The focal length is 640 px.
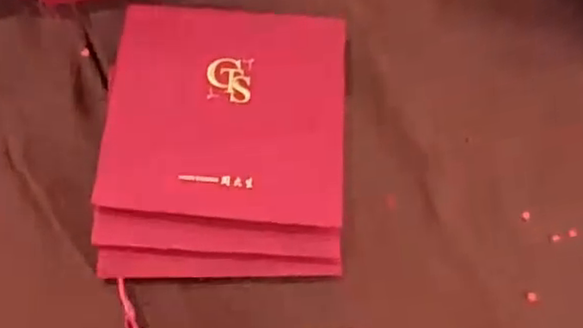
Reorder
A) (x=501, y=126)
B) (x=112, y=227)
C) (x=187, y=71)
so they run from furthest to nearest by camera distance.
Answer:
(x=501, y=126) > (x=187, y=71) > (x=112, y=227)

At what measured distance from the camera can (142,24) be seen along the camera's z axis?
15.71 inches

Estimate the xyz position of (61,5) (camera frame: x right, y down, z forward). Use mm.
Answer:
(-153, -105, 414)

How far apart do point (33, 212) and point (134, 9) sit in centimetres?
14.4

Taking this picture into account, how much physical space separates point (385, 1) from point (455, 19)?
0.160 feet

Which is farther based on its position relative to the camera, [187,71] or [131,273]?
[187,71]

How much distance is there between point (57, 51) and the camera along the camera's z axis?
16.06 inches

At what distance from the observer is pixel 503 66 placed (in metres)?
0.442

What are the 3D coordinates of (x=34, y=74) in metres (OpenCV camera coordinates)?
(-0.166, -0.058, 0.401)

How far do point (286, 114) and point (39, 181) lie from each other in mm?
155

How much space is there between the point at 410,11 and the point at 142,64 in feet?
0.604

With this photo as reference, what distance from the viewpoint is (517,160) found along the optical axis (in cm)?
42.0

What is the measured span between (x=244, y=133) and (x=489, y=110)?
6.41 inches

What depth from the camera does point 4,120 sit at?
388mm

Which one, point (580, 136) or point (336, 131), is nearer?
point (336, 131)

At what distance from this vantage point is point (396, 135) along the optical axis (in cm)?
41.5

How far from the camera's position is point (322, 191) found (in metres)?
0.364

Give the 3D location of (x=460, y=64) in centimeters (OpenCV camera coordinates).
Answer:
(10.8, -6.4, 43.1)

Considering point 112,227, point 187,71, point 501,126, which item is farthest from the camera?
point 501,126

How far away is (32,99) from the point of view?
395 mm

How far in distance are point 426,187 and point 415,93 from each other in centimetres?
6.1

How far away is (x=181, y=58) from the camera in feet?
1.278

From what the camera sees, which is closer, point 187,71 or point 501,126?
point 187,71
